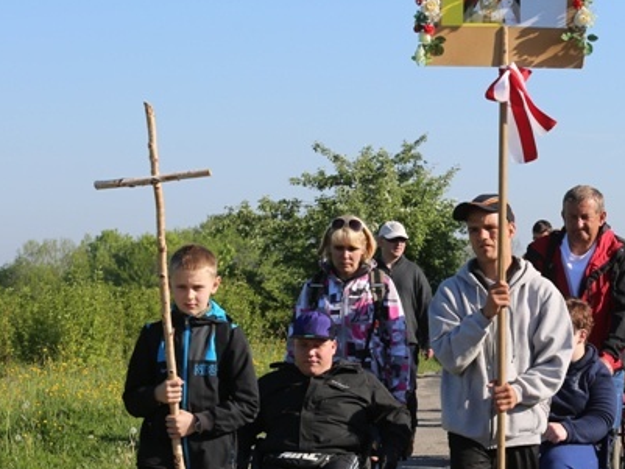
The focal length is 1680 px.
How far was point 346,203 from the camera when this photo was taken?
37.0 metres

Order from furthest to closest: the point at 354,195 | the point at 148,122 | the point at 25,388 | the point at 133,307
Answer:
the point at 354,195 → the point at 133,307 → the point at 25,388 → the point at 148,122

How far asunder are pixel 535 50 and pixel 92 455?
6873mm

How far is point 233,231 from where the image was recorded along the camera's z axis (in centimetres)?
3903

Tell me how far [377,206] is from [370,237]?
26903mm

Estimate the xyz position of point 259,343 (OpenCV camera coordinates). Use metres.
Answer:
(-0.91, 1.87, 28.89)

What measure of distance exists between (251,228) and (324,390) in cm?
2879

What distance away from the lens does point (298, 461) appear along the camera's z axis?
8704 mm

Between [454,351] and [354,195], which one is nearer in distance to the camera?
[454,351]

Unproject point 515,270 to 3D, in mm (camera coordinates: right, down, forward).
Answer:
(851, 150, 7058)

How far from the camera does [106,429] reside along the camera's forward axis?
48.0 feet

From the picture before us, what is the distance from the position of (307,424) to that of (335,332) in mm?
1168

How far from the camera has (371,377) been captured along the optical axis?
8.99 m

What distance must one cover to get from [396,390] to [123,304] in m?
18.7

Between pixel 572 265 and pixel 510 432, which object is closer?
pixel 510 432

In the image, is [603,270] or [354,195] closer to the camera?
[603,270]

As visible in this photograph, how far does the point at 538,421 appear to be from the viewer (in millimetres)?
7084

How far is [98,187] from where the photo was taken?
6878 mm

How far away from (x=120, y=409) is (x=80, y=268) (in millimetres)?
41019

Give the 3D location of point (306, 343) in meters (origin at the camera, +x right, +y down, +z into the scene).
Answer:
(-0.03, 0.58, 8.91)

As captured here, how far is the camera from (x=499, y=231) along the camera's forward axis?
6.88 metres

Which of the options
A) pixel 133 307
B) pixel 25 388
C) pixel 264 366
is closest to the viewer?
pixel 25 388

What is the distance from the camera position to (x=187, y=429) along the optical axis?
679 centimetres
